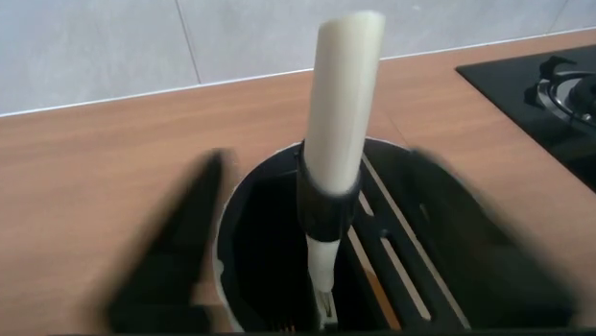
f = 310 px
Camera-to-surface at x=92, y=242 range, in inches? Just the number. 14.9
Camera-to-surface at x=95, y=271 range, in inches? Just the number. 13.9
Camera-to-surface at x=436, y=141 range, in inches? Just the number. 16.9
